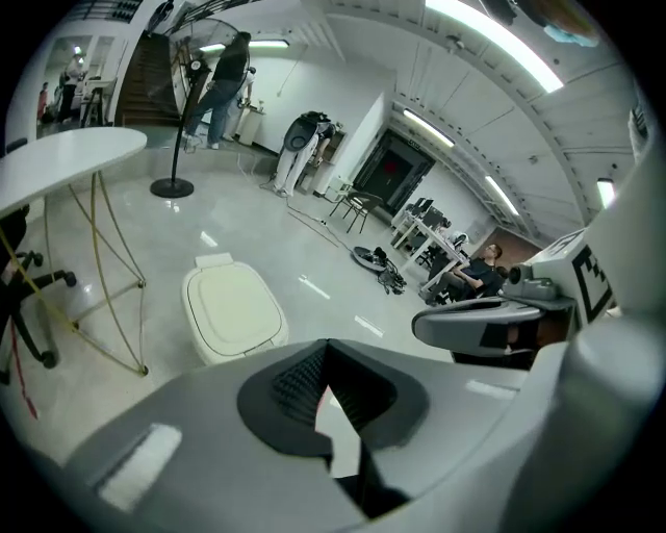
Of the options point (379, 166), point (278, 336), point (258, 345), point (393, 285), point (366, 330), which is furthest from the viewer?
point (379, 166)

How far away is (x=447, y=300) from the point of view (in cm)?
206.1

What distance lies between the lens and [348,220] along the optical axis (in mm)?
2815

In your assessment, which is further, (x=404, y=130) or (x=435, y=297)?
(x=404, y=130)

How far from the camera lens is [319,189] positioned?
9.669ft

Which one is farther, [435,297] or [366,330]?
[435,297]

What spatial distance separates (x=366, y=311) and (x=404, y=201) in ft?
14.54

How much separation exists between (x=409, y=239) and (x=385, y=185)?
200.3cm

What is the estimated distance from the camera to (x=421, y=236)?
344.5 cm

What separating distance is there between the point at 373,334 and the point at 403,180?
468.7 cm

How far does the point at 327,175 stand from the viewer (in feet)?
9.02

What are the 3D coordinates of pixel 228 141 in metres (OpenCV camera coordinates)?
(-1.847, -2.262, 2.125)

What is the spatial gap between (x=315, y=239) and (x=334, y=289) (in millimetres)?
662

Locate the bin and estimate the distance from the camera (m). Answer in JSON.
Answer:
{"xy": [234, 309], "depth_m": 0.320}

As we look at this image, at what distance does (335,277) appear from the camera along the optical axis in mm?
1333

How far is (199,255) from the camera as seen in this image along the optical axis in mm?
776

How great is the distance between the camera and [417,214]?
304.7 cm

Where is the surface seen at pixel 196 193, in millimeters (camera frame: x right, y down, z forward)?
(-1267, -680, 1148)
